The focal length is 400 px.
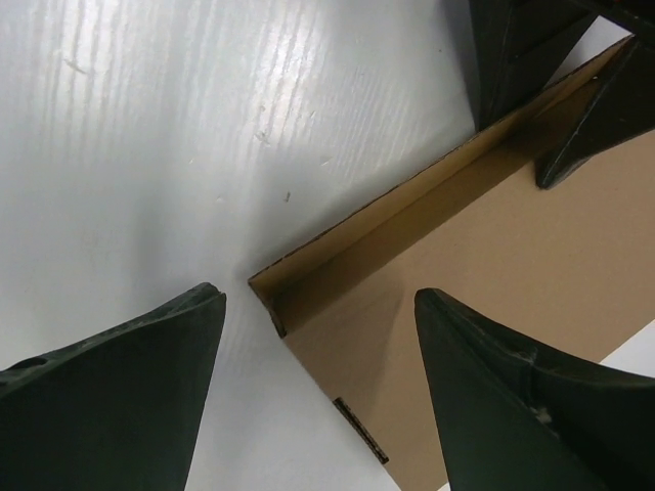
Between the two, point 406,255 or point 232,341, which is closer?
point 406,255

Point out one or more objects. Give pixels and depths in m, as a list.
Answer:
- bench (154, 123): 0.152 m

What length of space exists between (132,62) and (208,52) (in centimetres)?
2.7

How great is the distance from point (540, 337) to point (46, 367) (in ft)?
0.660

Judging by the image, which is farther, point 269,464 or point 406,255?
point 269,464

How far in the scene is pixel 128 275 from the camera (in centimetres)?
16.5

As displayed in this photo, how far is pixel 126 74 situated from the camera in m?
0.144

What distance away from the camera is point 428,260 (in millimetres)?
164

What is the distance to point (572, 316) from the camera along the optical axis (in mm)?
199

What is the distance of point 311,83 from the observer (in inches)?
6.43

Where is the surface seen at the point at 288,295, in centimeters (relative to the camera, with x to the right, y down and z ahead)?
(-1.6, 2.3, 17.4)

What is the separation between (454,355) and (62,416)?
8.6 centimetres

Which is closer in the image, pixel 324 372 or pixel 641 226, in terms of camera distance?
pixel 324 372

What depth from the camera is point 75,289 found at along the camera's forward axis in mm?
161

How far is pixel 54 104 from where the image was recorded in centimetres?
14.1

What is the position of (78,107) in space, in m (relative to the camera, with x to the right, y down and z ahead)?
(-0.089, -0.048, 0.143)

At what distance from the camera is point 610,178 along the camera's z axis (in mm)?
183

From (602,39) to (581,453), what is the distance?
8.43 inches
